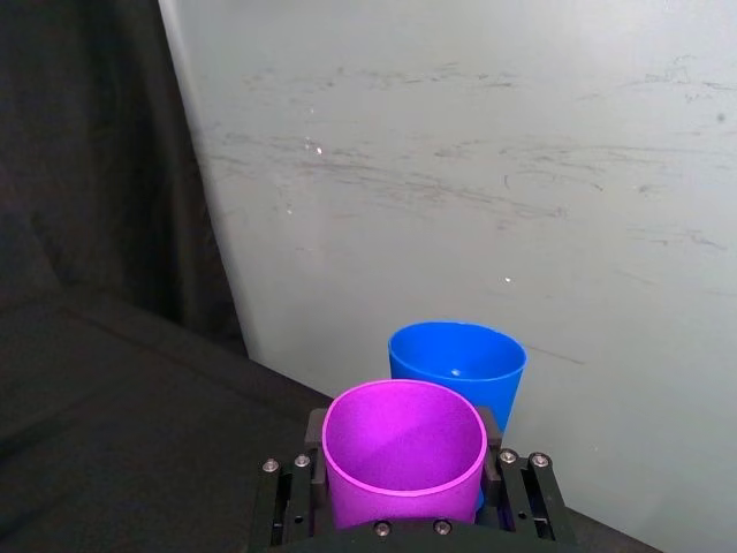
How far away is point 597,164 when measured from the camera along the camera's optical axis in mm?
477

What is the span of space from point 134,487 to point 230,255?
65.9 centimetres

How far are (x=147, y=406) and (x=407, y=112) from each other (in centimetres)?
46.2

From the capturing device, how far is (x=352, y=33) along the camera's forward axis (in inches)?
23.62

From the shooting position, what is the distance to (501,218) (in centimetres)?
56.6

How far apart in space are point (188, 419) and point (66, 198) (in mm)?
476

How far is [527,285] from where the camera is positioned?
1.893 ft

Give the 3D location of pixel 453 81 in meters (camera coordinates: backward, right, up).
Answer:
(-0.540, 0.102, 0.235)

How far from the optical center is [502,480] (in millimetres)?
137

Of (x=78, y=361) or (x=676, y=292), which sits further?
(x=78, y=361)

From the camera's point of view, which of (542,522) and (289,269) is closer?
(542,522)

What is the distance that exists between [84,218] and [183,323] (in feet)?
0.856

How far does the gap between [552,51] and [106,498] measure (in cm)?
57.9

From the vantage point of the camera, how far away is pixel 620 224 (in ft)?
1.588

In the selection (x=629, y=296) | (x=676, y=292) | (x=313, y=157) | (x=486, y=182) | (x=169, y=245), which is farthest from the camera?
(x=169, y=245)

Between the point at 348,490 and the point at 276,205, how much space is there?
0.741 m

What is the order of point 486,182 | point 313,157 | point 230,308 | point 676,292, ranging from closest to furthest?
point 676,292, point 486,182, point 313,157, point 230,308

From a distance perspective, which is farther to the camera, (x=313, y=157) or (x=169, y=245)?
(x=169, y=245)

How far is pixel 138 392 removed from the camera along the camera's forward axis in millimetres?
473

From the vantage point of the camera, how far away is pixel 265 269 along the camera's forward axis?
3.010 feet

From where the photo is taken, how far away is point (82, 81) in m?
0.679

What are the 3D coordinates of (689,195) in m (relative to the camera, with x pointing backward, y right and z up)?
(-0.437, 0.312, 0.080)

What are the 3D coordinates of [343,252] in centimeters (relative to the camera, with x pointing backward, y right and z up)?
(-76.2, -4.0, 4.1)
